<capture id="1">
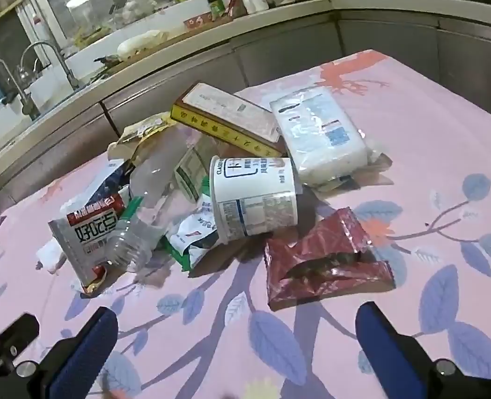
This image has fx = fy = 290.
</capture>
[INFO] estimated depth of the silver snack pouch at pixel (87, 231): 0.229 m
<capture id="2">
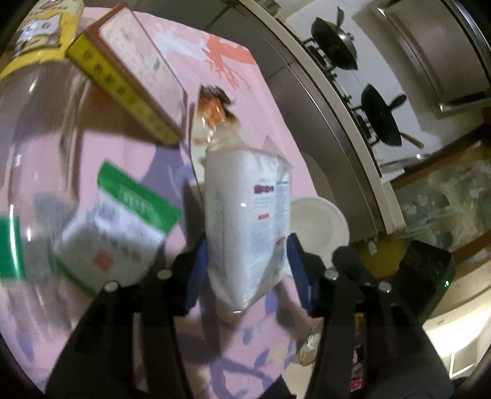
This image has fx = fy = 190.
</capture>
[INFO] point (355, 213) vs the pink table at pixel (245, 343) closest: the pink table at pixel (245, 343)
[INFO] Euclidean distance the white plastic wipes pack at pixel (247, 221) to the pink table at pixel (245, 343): 0.149 m
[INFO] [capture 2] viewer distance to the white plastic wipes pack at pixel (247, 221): 0.093 m
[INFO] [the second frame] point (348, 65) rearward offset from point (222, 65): 0.331 m
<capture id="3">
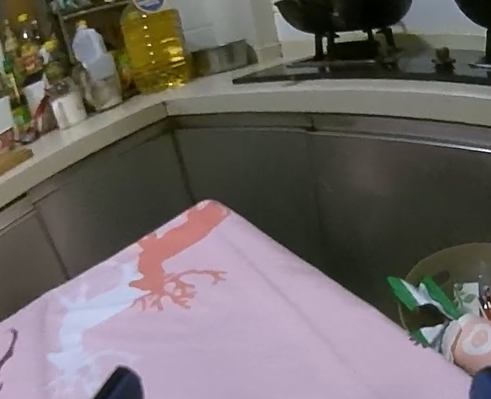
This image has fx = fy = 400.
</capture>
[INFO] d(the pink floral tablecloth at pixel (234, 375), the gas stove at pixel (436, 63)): 0.578 m
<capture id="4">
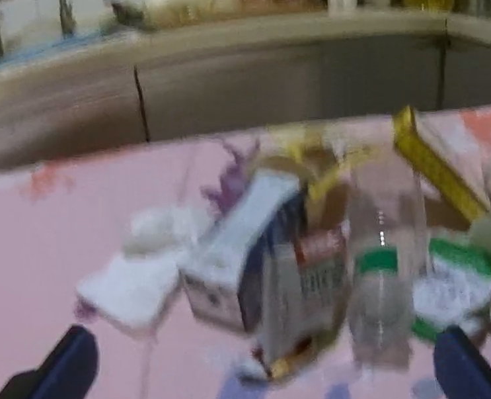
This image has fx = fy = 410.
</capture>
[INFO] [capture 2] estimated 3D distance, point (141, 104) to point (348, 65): 0.884 m
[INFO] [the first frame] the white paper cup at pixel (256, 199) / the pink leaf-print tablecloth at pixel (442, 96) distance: 0.309 m
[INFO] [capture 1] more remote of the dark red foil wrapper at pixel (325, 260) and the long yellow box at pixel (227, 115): the long yellow box
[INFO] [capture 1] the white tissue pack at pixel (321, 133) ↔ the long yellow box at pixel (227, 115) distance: 0.098 m
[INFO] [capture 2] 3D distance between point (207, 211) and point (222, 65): 0.294 m
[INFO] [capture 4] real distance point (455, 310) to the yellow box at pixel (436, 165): 0.121 m
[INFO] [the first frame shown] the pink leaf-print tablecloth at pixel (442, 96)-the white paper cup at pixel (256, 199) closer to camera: the white paper cup
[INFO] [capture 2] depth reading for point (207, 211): 0.103 m
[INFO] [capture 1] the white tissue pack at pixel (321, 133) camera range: 0.233 m
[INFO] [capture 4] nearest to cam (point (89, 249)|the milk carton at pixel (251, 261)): the milk carton at pixel (251, 261)
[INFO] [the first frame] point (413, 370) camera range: 0.062 m
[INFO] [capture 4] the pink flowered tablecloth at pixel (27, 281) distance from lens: 0.326 m
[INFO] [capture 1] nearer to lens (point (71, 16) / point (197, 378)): point (197, 378)
